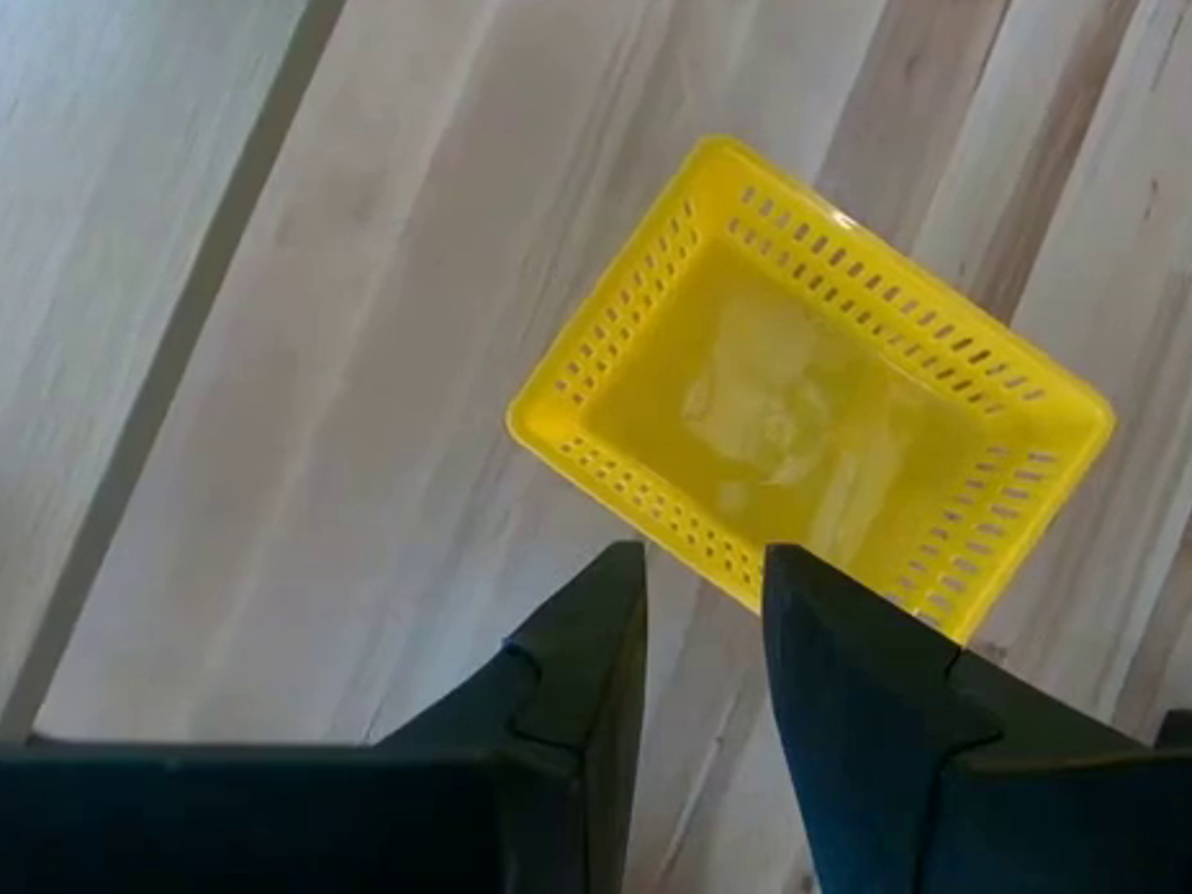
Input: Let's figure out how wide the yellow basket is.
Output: about 15.2 cm
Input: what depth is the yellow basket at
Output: about 30.8 cm
